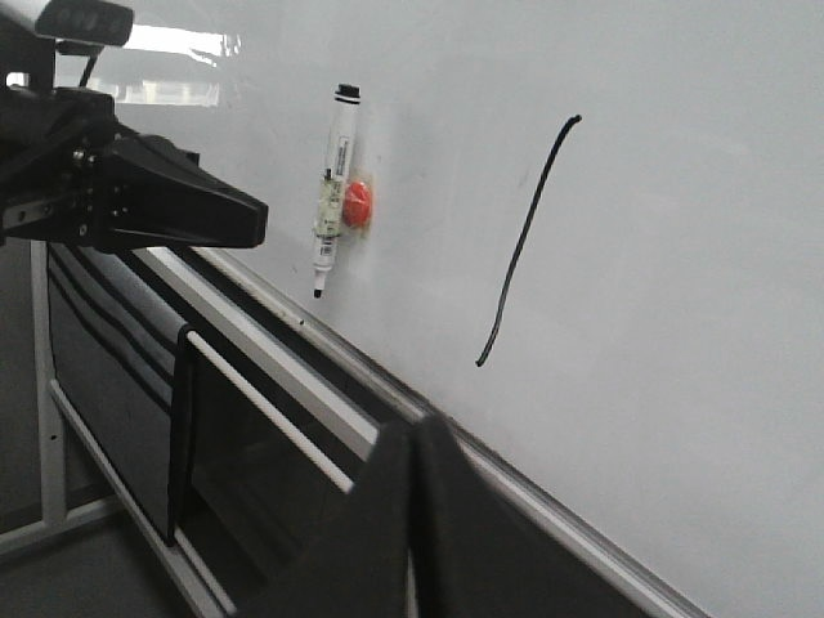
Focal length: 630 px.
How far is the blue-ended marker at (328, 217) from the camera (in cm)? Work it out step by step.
True size ≈ 13.7 cm
Edges: (316, 298), (349, 85)
Apparent size = sqrt((349 - 316)^2 + (298 - 85)^2) = 216 px
Depth = focal length * true size / apparent size = 630 * 13.7 / 216 = 40.0 cm
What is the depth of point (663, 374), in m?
0.274
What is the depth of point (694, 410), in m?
0.268
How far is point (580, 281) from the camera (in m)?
0.297
